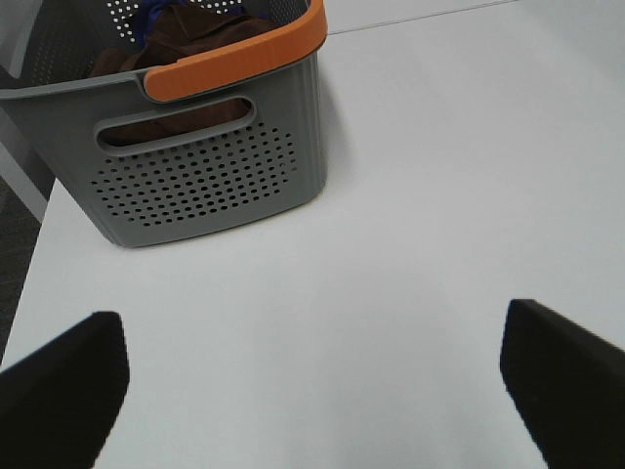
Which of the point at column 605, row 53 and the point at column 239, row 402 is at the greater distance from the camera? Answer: the point at column 605, row 53
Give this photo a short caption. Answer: A laundry-style basket of dark fabric sits on a white tabletop in front of a gripper.
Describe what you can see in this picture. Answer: A gray plastic basket with an orange strip on its rim holds dark brown and blue cloth on a mostly empty white surface, with two dark gripper fingers in the lower corners.
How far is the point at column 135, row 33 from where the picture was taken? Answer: 65 centimeters
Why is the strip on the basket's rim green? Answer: It's orange, not green.
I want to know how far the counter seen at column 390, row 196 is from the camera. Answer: 49 centimeters
